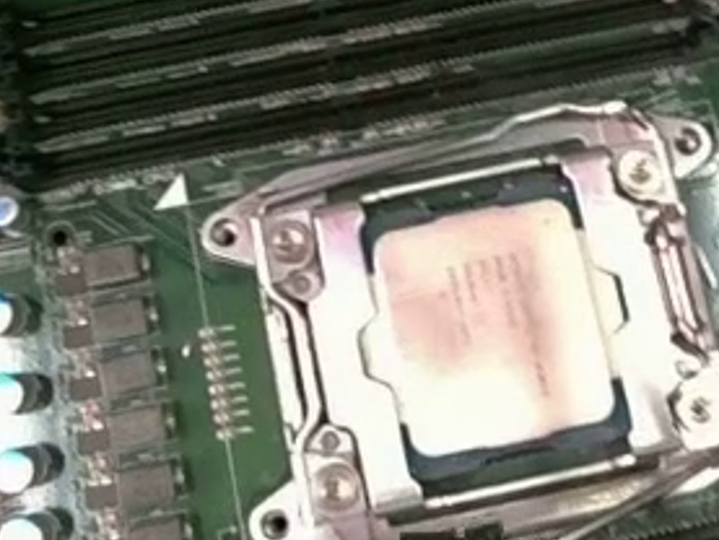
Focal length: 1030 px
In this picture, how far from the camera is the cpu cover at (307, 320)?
Roughly 19.8 centimetres.

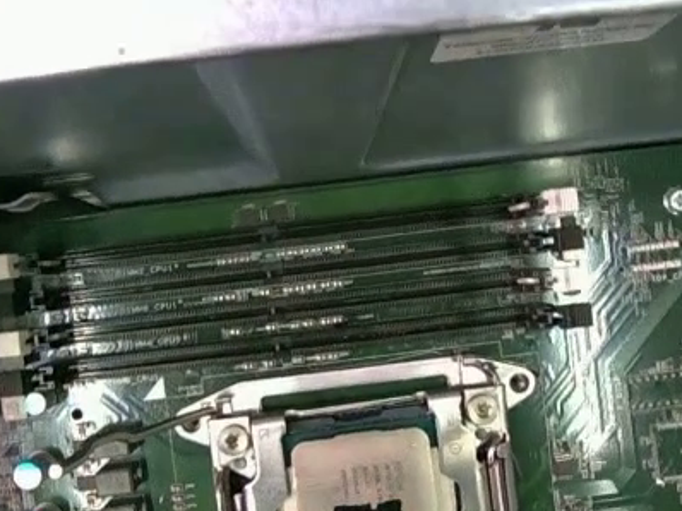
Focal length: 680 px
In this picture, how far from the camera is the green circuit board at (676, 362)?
Roughly 19.7 centimetres.

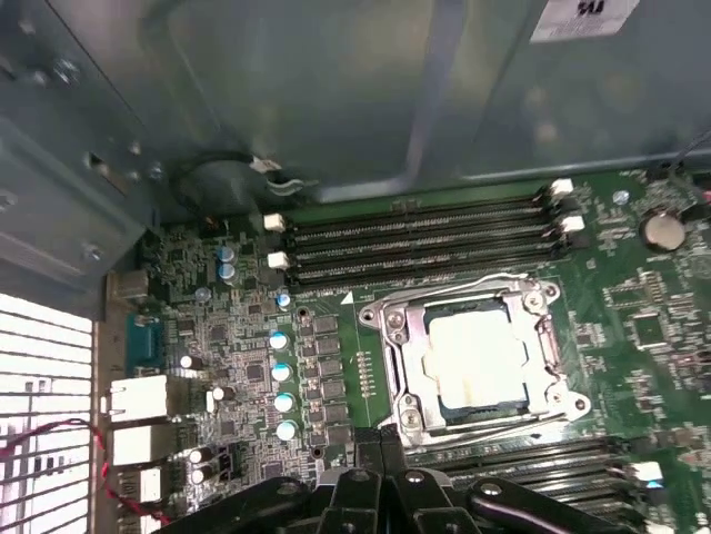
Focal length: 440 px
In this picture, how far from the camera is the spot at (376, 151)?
Roughly 20.2 centimetres.

